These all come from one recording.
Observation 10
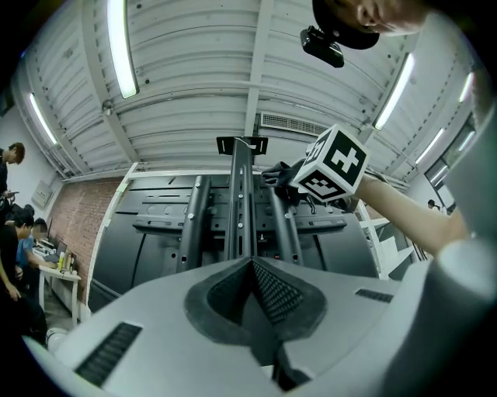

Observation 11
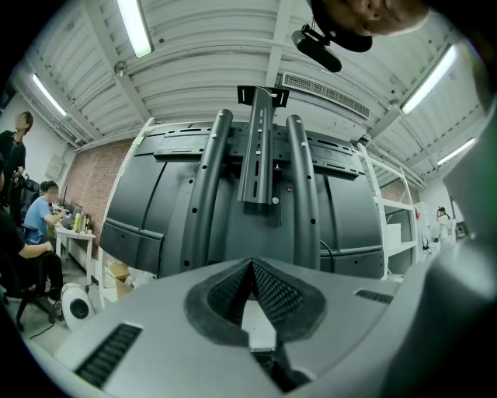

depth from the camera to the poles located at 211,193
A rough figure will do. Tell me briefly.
Maybe 22 cm.
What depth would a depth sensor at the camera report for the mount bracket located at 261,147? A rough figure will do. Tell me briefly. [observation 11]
Depth: 30 cm.
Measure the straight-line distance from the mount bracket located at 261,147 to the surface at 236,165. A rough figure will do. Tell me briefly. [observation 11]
Straight line: 8 cm.
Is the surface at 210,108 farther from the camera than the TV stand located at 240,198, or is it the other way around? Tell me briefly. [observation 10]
The surface at 210,108 is the farther one.
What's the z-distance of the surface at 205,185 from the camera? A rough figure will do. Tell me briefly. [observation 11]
Close to 21 cm.
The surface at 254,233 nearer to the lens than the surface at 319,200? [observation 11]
Yes.
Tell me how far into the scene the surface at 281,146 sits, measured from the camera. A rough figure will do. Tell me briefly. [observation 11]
The camera is 31 cm from the surface at 281,146.
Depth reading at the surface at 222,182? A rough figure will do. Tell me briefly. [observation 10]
It's about 51 cm away.
